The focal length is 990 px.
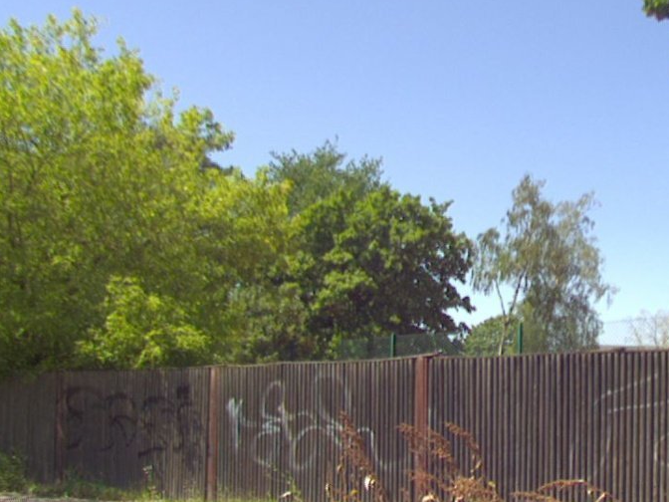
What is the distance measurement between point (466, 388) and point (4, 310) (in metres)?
8.87

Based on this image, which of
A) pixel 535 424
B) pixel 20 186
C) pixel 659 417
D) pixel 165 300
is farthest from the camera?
pixel 20 186

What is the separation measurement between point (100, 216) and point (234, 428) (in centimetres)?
545

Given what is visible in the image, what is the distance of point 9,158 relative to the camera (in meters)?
17.7

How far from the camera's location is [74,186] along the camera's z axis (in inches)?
705

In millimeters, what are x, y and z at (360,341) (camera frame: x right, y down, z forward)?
(1767, 5594, 63095)

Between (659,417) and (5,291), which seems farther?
(5,291)

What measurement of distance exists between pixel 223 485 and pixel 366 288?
48.3 metres

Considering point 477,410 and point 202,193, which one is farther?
point 202,193

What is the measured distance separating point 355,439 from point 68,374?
705 centimetres

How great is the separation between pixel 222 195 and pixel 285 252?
391 cm

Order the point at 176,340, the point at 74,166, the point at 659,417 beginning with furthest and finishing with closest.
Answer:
1. the point at 74,166
2. the point at 176,340
3. the point at 659,417

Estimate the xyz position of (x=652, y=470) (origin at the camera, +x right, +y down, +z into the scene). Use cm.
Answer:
(337, 224, 1003)

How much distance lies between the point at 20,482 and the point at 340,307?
154 feet

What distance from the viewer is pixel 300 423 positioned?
13.7 metres

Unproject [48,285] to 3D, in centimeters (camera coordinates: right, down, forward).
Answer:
(-495, 65, 1825)

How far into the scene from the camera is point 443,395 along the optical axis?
1203 cm

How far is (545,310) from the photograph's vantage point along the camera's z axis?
77.6 m

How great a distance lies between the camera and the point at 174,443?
1550 centimetres

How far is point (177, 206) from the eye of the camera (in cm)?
1753

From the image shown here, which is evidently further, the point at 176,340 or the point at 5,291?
the point at 5,291

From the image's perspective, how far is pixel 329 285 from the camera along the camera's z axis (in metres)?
63.5

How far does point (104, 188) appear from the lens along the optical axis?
19.6 metres
